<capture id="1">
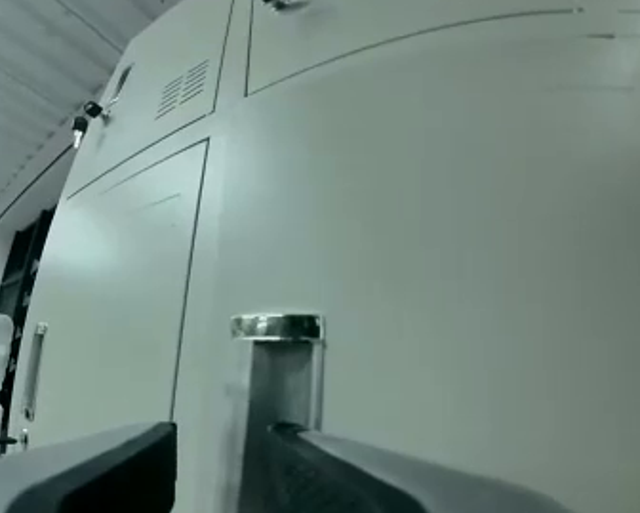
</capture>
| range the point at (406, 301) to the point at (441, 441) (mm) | 56 |
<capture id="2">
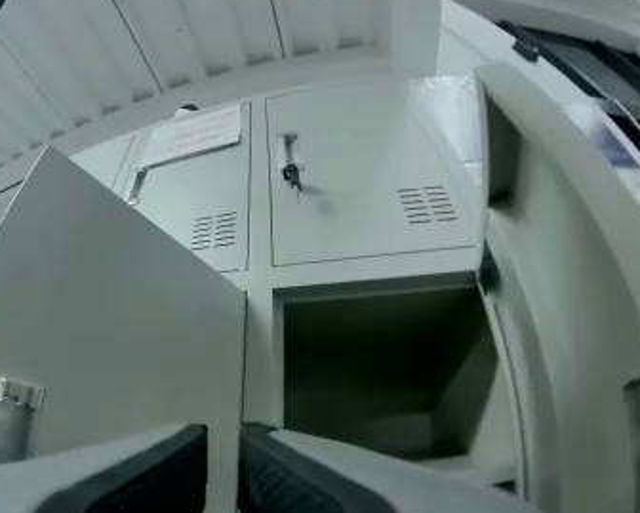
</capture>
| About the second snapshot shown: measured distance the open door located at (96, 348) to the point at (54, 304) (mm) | 38 |
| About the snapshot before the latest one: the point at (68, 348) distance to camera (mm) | 181 |
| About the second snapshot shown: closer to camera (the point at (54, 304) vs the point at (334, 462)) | point at (334, 462) |
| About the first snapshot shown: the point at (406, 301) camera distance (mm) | 123 |
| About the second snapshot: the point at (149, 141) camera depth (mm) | 537 |
